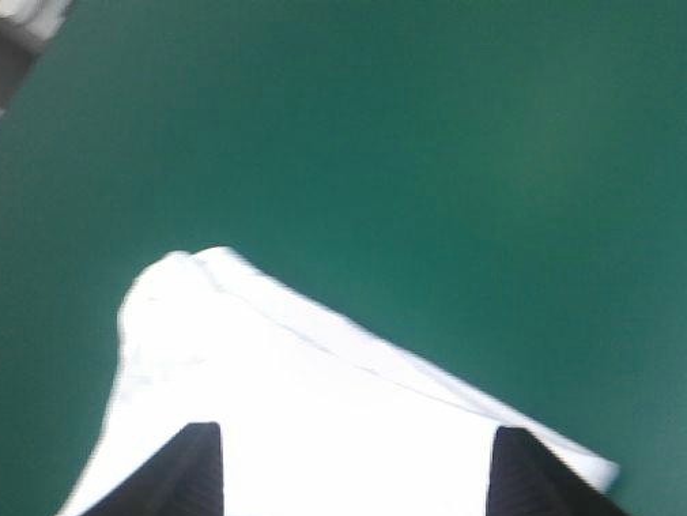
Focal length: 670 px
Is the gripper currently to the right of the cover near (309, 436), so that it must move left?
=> Yes.
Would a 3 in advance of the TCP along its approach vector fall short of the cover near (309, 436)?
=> Yes.
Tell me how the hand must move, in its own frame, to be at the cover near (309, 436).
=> Left: 0.8 in, down: 4.2 in, forward: 7.0 in.
